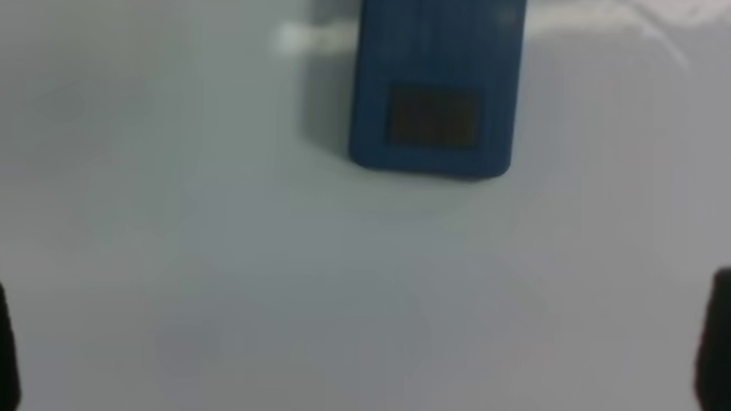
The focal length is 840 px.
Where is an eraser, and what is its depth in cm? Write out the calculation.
Pixel: (446, 10)
Edge pixels: (362, 4), (524, 18)
Apparent size = √((524 - 362)² + (18 - 4)²) = 163 px
Actual size ≈ 5.4 cm
Distance from the camera = focal length · actual size / apparent size = 840 · 5.4 / 163 = 27.8 cm
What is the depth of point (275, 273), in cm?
30.6
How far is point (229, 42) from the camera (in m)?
0.306
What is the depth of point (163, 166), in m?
0.306
